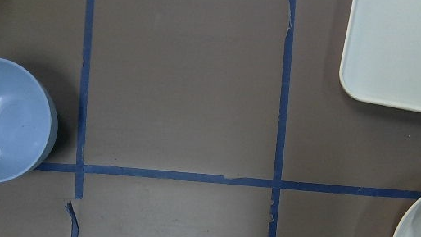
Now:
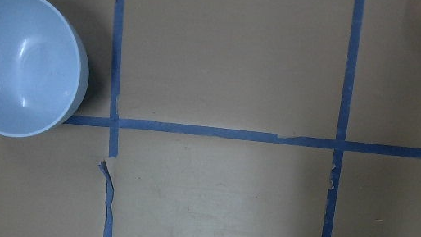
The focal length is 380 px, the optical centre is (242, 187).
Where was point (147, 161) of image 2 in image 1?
[109, 201]
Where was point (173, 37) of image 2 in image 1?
[133, 95]
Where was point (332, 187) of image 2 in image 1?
[272, 220]
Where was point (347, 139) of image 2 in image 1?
[283, 178]
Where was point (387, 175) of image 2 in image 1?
[317, 209]
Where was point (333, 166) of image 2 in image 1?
[272, 202]
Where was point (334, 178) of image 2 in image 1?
[273, 212]
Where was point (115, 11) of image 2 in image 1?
[82, 74]
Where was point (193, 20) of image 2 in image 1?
[150, 81]
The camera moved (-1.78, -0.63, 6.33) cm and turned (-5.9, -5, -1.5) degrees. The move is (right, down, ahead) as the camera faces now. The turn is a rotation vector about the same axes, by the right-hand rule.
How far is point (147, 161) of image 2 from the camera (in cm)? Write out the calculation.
In image 1: (109, 201)
Lens distortion: small
With the camera's turn undone = (109, 201) rotated by (5.9, 5, 1.5) degrees = (145, 159)
Shift in x = 145 − 147 = -2 px, too small to triangulate
Estimated depth ≈ 41.3 cm
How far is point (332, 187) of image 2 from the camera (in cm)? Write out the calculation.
In image 1: (272, 220)
Lens distortion: small
With the camera's turn undone = (272, 220) rotated by (5.9, 5, 1.5) degrees = (305, 182)
Shift in x = 305 − 332 = -27 px
Pixels from centre = 305 − 242 = 63 px
Depth = (focal length × move right − pixels from centre × move ahead) / shift = (380 × (-1.78) − 63 × 6.33) / (-27) = (-676.4 − 398.79) / (-27) = -1075.19 / (-27) = 39.8 cm
